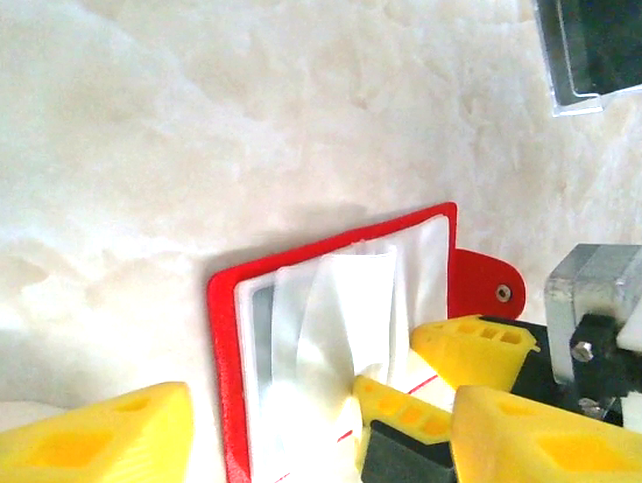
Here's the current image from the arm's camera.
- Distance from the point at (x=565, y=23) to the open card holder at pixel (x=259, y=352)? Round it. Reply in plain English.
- Straight-line distance, the open card holder at pixel (x=259, y=352) to the point at (x=565, y=23): 0.28 m.
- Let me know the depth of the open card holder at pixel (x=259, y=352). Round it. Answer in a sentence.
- The camera depth at the open card holder at pixel (x=259, y=352) is 0.18 m.
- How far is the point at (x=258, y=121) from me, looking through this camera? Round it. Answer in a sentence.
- Seen from the camera, the point at (x=258, y=121) lies at a depth of 0.17 m.
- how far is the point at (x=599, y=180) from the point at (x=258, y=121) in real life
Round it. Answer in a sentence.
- The 3D distance between the point at (x=258, y=121) and the point at (x=599, y=180) comes to 0.37 m.
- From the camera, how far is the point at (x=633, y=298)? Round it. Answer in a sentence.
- The distance from the camera to the point at (x=633, y=298) comes out to 0.14 m.
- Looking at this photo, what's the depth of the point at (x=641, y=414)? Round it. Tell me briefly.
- The camera depth at the point at (x=641, y=414) is 0.15 m.
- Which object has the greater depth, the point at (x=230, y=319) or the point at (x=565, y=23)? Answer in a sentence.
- From the camera's viewpoint, the farther of the point at (x=230, y=319) and the point at (x=565, y=23) is the point at (x=565, y=23).
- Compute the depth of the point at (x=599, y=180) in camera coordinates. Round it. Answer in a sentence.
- The z-distance from the camera to the point at (x=599, y=180) is 0.41 m.
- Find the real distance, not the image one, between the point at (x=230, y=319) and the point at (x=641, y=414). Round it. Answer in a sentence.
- Going straight from the point at (x=230, y=319) to the point at (x=641, y=414) covers 0.14 m.
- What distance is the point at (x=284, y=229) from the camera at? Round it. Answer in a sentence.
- The camera sees the point at (x=284, y=229) at a depth of 0.19 m.
